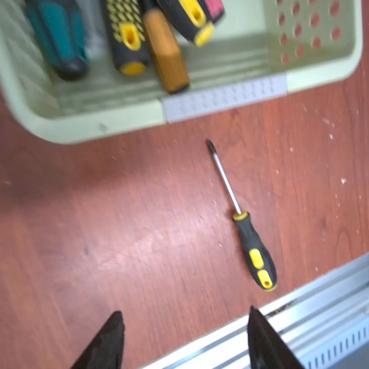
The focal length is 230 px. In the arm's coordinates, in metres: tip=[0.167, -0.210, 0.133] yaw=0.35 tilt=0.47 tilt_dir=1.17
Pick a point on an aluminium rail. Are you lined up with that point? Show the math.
Aluminium rail: at (326, 317)
Going straight down, the gripper lands at: (145, 226)
Offset right in the picture: about 0.230 m
Offset up in the picture: about -0.139 m
Picture right, in the arm's axes = (cos(yaw), sin(yaw)) = (cos(0.35), sin(0.35)) = (0.939, 0.343)
Picture up, in the arm's axes = (-sin(yaw), cos(yaw)) = (-0.343, 0.939)
Move = offset right * picture right + offset up * picture up = 0.230 * (0.939, 0.343) + (-0.139) * (-0.343, 0.939) = (0.264, -0.052) m
New position = tip + move = (0.167, -0.210) + (0.264, -0.052) = (0.431, -0.262) m
Length of the move = sqrt(0.264^2 + (-0.052)^2) = 0.269 m
Lined up (within 0.02 m)? 0.269 >= 0.02, so no
